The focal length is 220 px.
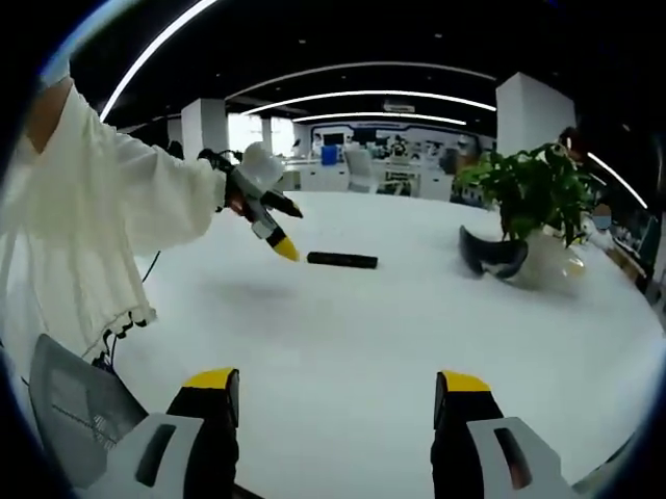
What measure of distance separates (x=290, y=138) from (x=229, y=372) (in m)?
5.715

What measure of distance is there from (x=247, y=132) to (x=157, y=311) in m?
5.023

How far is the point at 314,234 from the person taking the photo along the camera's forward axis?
60.4 cm

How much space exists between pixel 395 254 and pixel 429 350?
0.897 ft

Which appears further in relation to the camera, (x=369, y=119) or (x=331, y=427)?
(x=369, y=119)

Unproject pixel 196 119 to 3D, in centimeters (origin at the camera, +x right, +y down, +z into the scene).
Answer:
(-245.9, -265.9, 266.5)

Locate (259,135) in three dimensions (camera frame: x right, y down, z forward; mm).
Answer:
(-1754, -3125, 4299)

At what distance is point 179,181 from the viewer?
0.220 m

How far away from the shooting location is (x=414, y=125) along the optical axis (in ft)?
12.761

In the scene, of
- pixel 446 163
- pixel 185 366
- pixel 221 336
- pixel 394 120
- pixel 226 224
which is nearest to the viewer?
pixel 185 366

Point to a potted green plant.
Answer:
[535,191]

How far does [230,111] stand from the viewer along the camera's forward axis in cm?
336.4

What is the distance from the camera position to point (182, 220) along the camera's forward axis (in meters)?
0.236

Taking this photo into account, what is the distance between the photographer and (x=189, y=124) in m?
2.725

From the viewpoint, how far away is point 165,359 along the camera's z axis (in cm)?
23.1

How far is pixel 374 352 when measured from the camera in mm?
259

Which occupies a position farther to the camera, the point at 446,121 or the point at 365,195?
the point at 446,121

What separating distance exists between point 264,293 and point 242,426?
0.785ft
